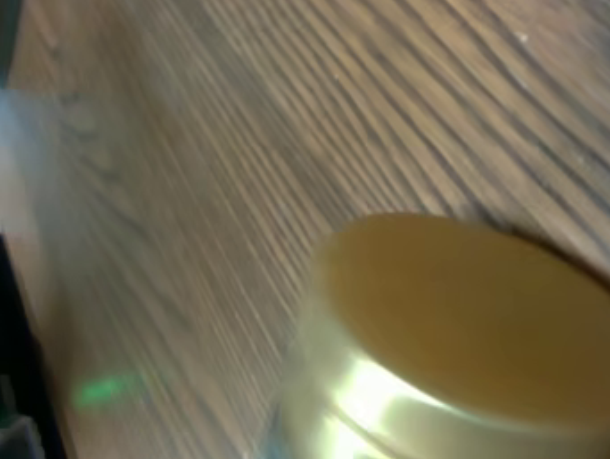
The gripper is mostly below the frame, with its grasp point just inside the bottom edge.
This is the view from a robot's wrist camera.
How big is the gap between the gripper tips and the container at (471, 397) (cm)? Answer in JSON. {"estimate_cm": 3.5}
